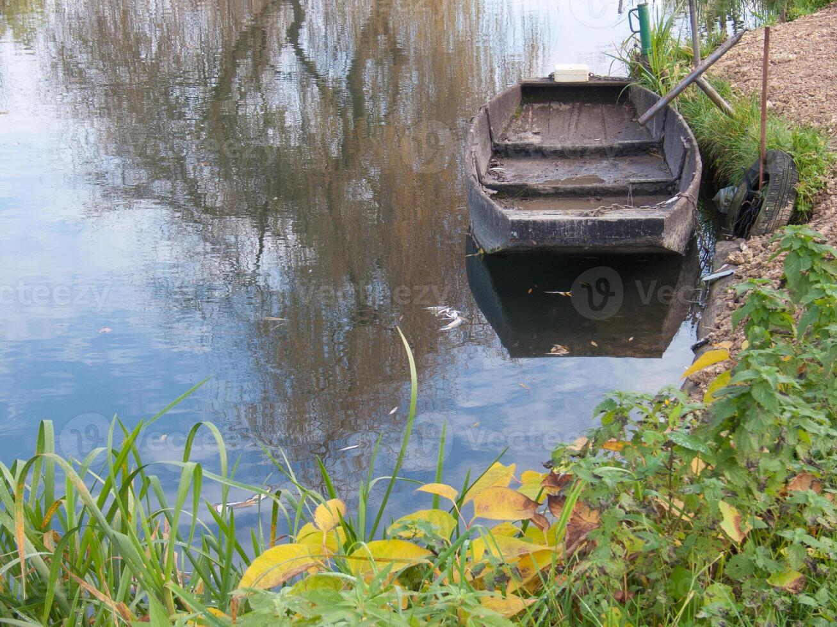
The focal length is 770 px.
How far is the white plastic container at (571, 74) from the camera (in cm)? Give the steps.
Edges: (553, 73), (589, 73)
Actual span: about 38.2 cm
Span in the image = 589 - 553 = 36 px
Distance from the camera = focal length * actual span / span in the image = 770 * 38.2 / 36 = 817.1 cm
